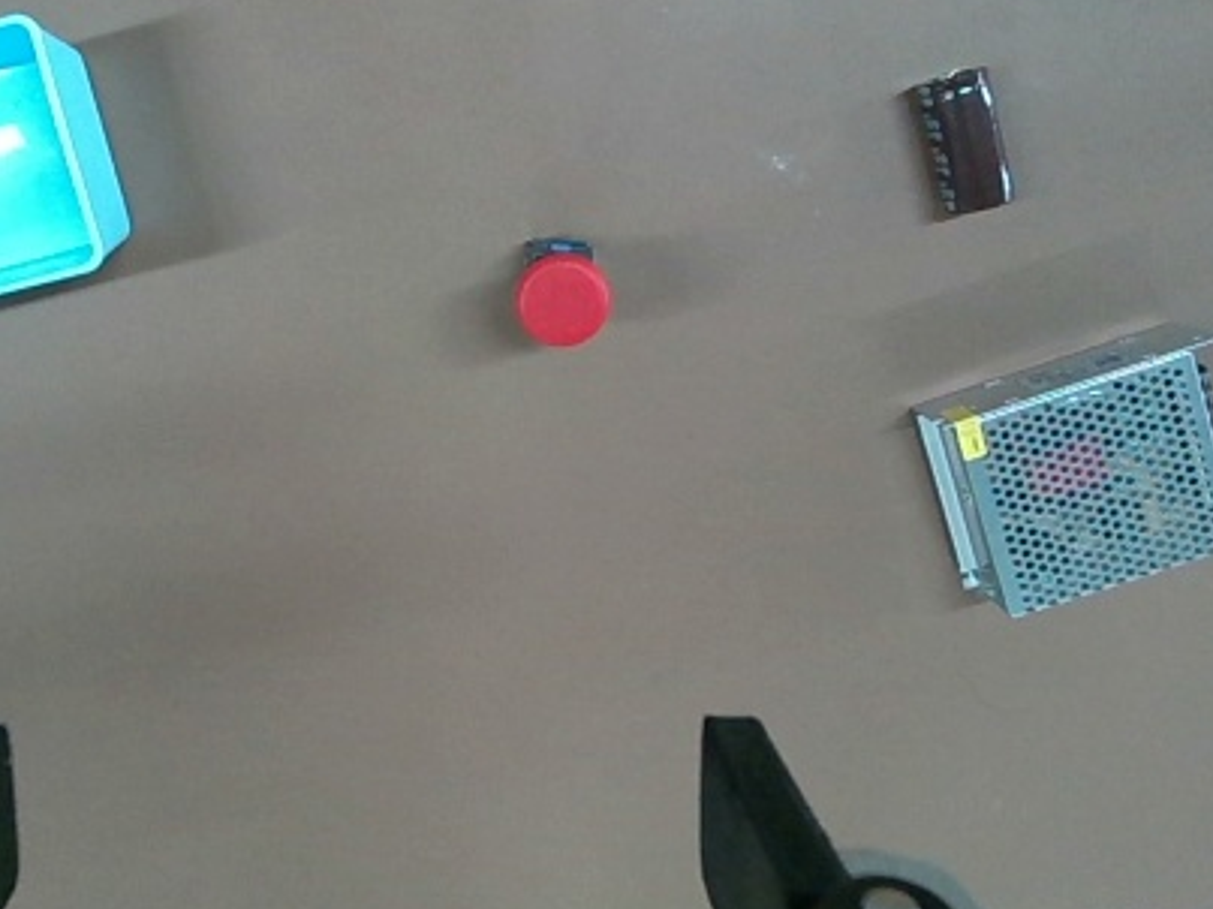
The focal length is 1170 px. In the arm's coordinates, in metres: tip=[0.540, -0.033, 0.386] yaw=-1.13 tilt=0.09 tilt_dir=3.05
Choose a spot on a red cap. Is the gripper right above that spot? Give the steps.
Red cap: at (564, 302)
Going straight down, the gripper lands at: (452, 301)
Gap right in the image ~ 0.048 m
Gap up in the image ~ 0.010 m
Image right, in the arm's axes = (cos(yaw), sin(yaw)) = (cos(-1.13), sin(-1.13)) = (0.427, -0.904)
Image up, in the arm's axes = (-sin(yaw), cos(yaw)) = (0.904, 0.427)
Move = gap right * image right + gap up * image up = 0.048 * (0.427, -0.904) + 0.010 * (0.904, 0.427) = (0.030, -0.039) m
Goal = tip + move = (0.540, -0.033) + (0.030, -0.039) = (0.570, -0.072) m
Length of the move = sqrt(0.030**2 + (-0.039)**2) = 0.049 m
Lined up (within 0.02 m)? 0.049 >= 0.02, so no
